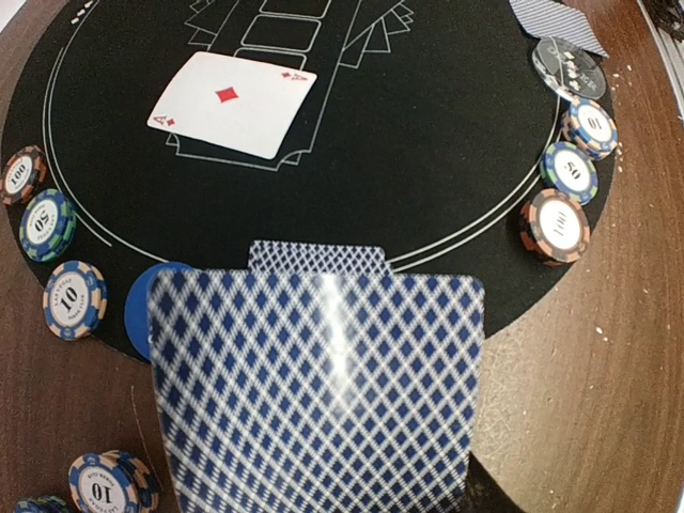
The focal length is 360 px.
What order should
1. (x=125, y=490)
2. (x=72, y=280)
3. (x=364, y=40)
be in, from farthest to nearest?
1. (x=364, y=40)
2. (x=72, y=280)
3. (x=125, y=490)

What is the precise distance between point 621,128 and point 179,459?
30.8 cm

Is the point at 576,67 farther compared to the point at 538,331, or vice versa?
the point at 576,67

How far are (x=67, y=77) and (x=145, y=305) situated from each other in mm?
195

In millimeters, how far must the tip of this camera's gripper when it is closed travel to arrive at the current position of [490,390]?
93

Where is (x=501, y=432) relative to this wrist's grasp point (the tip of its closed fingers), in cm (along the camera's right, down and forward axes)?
(7.3, 2.8, 6.2)

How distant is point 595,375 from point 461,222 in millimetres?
117

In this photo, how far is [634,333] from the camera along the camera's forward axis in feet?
0.557

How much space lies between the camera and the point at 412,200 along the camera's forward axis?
6.84 inches

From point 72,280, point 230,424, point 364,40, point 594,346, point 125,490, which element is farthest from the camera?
point 364,40

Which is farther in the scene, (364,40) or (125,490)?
(364,40)

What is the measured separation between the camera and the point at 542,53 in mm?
199

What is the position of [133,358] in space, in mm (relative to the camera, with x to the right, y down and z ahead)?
(-106, 44, 149)

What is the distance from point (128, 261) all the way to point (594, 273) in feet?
0.833

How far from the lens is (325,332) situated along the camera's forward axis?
0.182 ft

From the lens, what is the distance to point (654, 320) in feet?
0.566

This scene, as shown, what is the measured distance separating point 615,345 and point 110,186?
0.301 metres

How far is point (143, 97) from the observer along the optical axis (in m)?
0.180

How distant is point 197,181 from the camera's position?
16.9 cm

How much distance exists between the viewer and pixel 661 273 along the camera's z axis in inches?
7.08

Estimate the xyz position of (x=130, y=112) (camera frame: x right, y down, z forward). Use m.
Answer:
(-0.134, -0.094, 0.177)

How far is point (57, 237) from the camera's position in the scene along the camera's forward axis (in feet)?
0.485

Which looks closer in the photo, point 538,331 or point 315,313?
point 315,313

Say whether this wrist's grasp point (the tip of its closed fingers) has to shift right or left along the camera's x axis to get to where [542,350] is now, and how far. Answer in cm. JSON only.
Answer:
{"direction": "right", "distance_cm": 9.7}

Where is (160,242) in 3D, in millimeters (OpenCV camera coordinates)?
(-95, -13, 162)

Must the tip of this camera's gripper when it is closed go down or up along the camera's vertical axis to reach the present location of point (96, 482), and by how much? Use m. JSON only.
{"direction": "down", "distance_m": 0.047}

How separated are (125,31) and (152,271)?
0.649 ft
